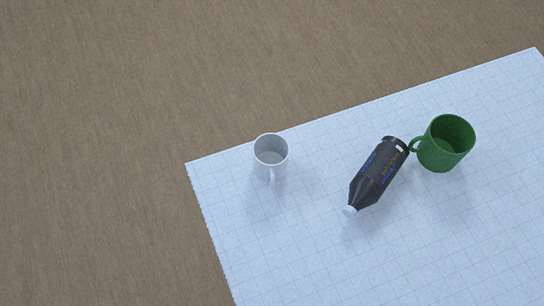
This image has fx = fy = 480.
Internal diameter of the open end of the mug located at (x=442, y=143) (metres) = 0.093
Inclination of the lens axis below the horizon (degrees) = 62
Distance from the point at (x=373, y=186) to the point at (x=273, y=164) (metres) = 0.209
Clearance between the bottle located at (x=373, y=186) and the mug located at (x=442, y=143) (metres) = 0.011
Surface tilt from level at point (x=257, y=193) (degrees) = 0
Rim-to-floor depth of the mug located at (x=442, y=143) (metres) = 0.092
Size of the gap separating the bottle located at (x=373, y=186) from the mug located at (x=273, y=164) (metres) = 0.137
